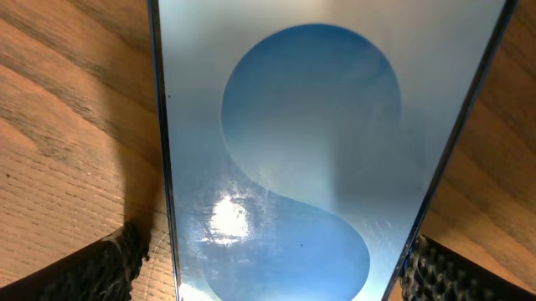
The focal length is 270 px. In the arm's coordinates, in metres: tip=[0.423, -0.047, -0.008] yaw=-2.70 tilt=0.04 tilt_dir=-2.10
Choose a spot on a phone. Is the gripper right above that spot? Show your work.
Phone: at (316, 89)
Spot straight below the gripper: (267, 246)
Offset right in the picture ≈ 0.013 m
Offset up in the picture ≈ 0.056 m
Picture right, in the arm's axes = (cos(yaw), sin(yaw)) = (cos(-2.70), sin(-2.70)) = (-0.904, -0.427)
Picture up, in the arm's axes = (-sin(yaw), cos(yaw)) = (0.427, -0.904)
Move = offset right * picture right + offset up * picture up = 0.013 * (-0.904, -0.427) + 0.056 * (0.427, -0.904) = (0.012, -0.056) m
Goal = tip + move = (0.423, -0.047) + (0.012, -0.056) = (0.435, -0.103) m
Length of the move = sqrt(0.012^2 + (-0.056)^2) = 0.057 m
Lined up (within 0.02 m)? 0.057 >= 0.02, so no
